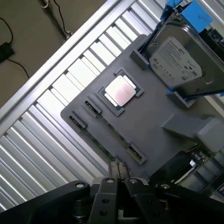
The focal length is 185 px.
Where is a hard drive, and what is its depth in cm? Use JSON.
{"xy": [177, 65], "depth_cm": 23.8}
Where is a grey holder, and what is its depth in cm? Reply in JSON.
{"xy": [149, 122], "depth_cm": 32.6}
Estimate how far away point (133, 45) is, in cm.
32.3
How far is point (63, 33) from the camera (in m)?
0.708
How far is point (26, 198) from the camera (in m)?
0.342
